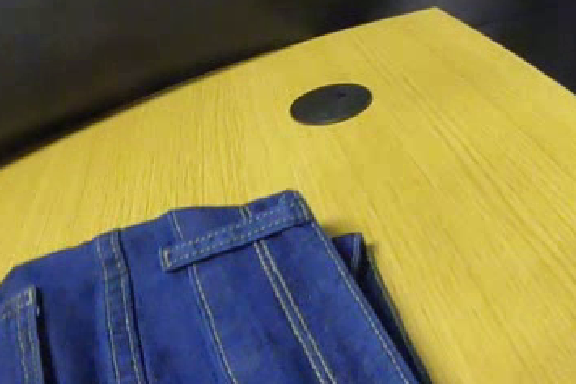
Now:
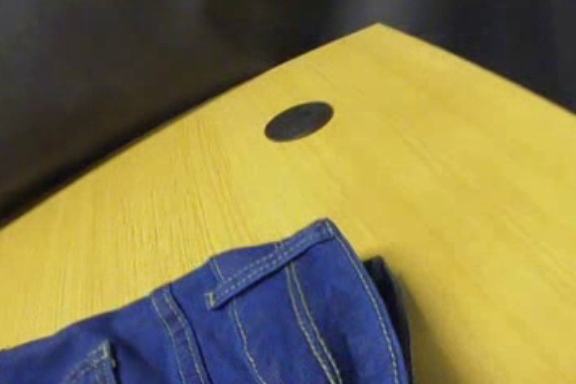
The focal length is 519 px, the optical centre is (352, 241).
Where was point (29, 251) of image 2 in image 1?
[16, 199]
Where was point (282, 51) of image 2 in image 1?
[325, 22]
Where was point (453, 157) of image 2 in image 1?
[487, 162]
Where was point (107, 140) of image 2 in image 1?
[120, 91]
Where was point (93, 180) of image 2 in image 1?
[97, 132]
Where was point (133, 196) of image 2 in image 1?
[133, 155]
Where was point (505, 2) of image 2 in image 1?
[570, 6]
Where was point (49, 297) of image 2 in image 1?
[22, 252]
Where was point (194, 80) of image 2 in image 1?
[223, 40]
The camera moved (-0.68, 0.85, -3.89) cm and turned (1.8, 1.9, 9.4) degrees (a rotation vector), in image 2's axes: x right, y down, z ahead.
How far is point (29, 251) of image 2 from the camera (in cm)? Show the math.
Match in image 1: (16, 199)
Lens distortion: too large to triangulate
Depth by eye: about 38.6 cm
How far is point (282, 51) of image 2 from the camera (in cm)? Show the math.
Match in image 1: (325, 22)
Lens distortion: too large to triangulate
Depth by eye: about 46.9 cm
